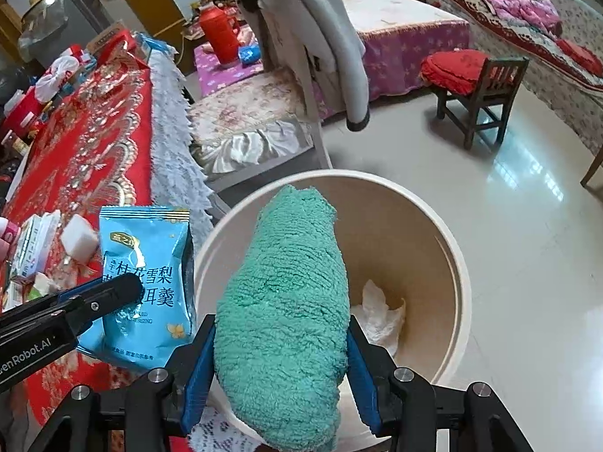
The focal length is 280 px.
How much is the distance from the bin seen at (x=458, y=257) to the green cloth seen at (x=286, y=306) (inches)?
About 7 in apart.
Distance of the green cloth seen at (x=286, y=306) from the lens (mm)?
About 96 mm.
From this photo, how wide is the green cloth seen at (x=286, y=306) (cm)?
Roughly 5 cm.
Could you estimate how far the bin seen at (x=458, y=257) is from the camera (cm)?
19 cm, roughly.
